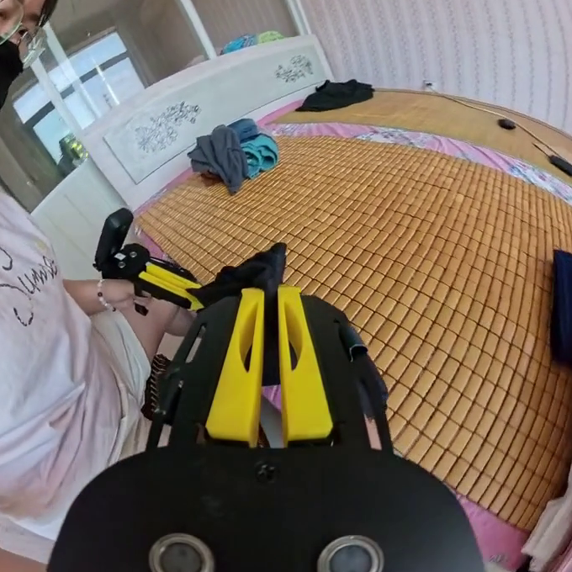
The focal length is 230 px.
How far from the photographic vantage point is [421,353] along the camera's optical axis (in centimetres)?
30.2

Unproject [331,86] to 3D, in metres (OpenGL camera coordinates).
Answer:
(0.308, 1.261, -1.168)

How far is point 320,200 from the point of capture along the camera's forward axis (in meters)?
0.585

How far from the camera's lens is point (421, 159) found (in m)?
0.589

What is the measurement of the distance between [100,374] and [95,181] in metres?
1.181

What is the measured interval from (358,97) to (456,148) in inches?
33.43

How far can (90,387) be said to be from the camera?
22.6 centimetres

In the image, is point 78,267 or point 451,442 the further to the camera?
point 78,267

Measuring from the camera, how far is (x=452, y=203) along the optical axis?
454mm

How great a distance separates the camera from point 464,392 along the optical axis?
25.0cm

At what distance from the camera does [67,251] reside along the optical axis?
94.8 cm

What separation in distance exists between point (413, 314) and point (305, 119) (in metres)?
1.205

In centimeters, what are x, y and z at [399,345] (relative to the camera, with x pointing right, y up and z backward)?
(16.9, -8.6, -32.0)

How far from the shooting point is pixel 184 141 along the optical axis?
40.57 inches

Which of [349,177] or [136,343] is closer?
[136,343]

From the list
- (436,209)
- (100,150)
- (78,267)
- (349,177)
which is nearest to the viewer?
(436,209)

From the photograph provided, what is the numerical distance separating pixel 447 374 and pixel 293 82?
1771 millimetres

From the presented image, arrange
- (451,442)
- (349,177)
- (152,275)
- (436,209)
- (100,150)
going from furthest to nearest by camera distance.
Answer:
(100,150) → (349,177) → (436,209) → (152,275) → (451,442)

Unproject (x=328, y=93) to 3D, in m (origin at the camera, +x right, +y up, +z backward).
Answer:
(0.286, 1.195, -1.176)

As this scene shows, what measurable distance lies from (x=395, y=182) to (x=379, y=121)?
0.548 m

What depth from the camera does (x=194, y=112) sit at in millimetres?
991

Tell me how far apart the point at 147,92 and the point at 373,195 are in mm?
1186
